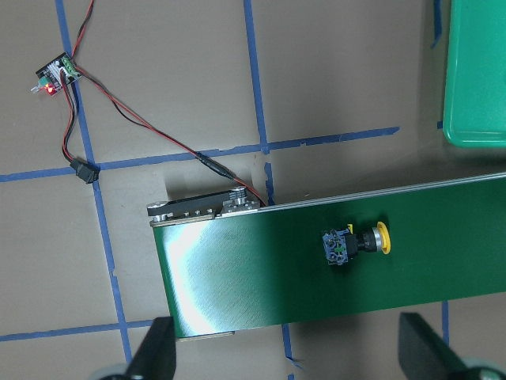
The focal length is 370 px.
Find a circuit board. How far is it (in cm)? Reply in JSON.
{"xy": [50, 81], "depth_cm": 47.9}
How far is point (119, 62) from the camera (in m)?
0.48
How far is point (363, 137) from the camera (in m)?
0.50
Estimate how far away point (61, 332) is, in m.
0.55
